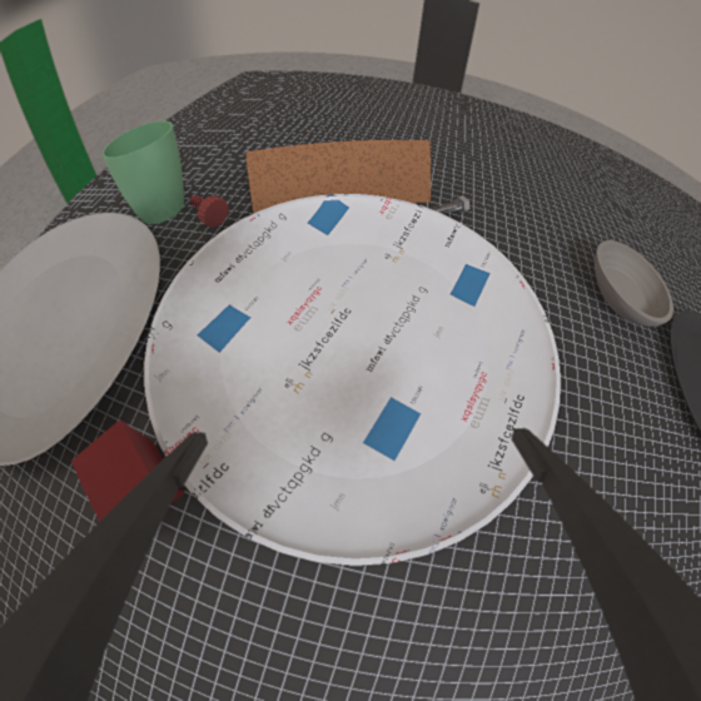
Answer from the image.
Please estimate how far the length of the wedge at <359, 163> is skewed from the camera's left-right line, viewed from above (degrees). 12
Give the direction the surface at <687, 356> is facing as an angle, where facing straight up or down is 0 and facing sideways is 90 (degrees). 0
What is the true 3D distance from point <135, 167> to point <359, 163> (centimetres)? 17
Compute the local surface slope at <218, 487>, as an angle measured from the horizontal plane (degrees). 26
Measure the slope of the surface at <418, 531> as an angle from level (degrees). 25
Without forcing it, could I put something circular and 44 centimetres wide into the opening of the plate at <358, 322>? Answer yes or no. no
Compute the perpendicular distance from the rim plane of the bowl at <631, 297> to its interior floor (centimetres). 2
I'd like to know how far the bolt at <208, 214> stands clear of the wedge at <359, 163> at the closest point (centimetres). 2
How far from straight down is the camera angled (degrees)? 30
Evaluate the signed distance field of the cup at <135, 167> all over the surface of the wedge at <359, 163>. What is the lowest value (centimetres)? 6
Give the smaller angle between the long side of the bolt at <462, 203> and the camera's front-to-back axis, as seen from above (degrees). 58
